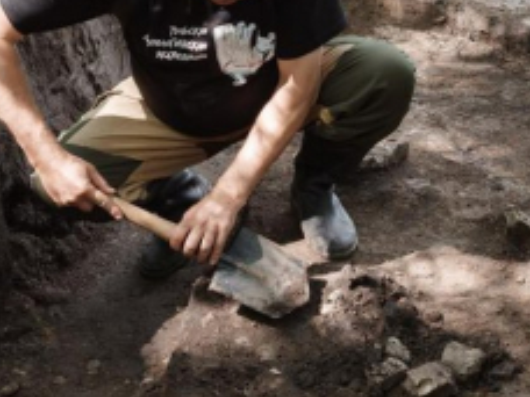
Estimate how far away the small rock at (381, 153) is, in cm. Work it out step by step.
Edge pixels: (359, 167), (409, 145)
Actual size ≈ 21.1 cm
Apparent size = √((409 − 359)² + (167 − 145)²) = 55 px
Focal length ≈ 1020 px
Distance = focal length × actual size ÷ apparent size = 1020 × 21.1 ÷ 55 = 391.3 cm
